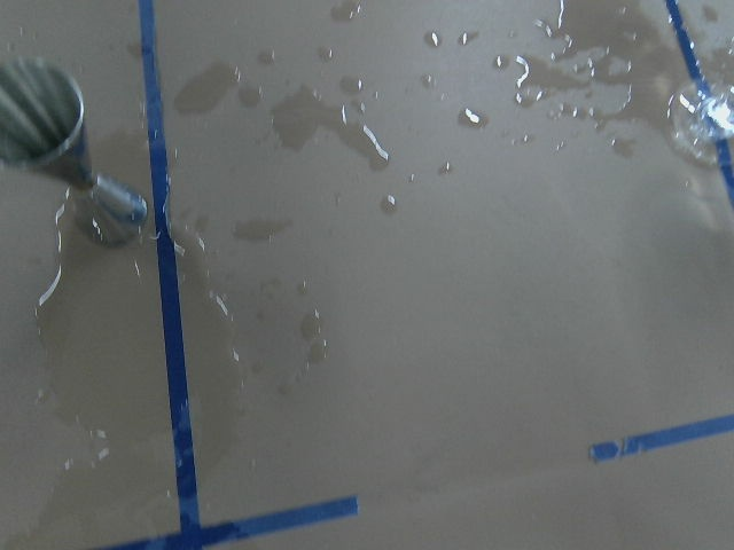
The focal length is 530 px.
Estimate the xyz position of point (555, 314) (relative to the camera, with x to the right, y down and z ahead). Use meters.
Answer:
(0.124, 0.024, 0.351)

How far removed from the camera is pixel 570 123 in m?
0.386

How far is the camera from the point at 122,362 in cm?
31.0

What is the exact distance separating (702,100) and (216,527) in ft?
1.480

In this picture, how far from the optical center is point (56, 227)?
1.061 feet

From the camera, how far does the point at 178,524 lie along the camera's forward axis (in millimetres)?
294

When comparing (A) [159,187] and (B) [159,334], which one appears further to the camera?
(A) [159,187]

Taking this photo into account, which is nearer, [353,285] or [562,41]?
[353,285]

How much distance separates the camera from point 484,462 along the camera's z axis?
12.70 inches

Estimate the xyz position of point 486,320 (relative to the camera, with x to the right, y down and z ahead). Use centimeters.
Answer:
(7.7, 2.7, 34.4)

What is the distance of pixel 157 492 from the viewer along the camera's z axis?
29.7 cm

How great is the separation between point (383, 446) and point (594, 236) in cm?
20.2

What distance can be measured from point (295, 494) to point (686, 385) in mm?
261

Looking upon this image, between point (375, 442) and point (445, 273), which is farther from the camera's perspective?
point (445, 273)

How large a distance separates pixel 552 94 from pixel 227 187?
242mm

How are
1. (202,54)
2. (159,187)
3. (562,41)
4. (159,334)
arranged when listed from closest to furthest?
(159,334) < (159,187) < (202,54) < (562,41)

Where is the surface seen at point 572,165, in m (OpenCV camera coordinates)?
(0.146, -0.080, 0.378)

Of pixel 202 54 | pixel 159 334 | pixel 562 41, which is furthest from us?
pixel 562 41

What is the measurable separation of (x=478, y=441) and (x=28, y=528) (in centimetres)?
25.6

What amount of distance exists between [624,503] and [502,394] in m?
0.099

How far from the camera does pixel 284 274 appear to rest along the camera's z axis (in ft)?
1.097

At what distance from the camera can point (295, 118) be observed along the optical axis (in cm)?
36.0

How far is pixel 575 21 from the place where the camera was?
40.8 centimetres
